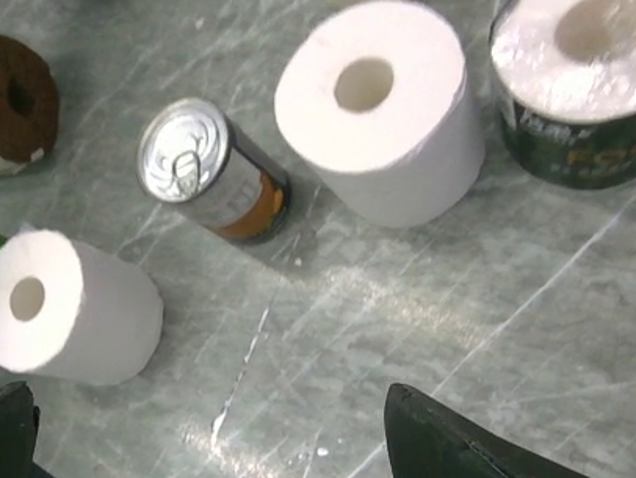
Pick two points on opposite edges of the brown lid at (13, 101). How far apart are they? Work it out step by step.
Actual size ≈ 11.4 cm
Edges: (13, 39), (13, 160)
Size in pixels = 160 - 39 = 121 px
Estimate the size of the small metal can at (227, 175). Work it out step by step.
Actual size ≈ 11.9 cm
Edges: (146, 129), (286, 210)
Size in pixels = √((286 - 146)² + (210 - 129)²) = 162 px
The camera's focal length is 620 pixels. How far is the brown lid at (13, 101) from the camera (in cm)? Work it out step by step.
Distance = focal length · actual size / size in pixels = 620 · 11.4 / 121 = 58.4 cm
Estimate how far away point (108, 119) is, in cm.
59.7
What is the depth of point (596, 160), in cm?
33.1
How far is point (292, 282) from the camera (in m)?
0.47
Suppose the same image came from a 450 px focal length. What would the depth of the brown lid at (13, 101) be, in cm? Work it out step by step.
Distance = focal length · actual size / size in pixels = 450 · 11.4 / 121 = 42.4 cm
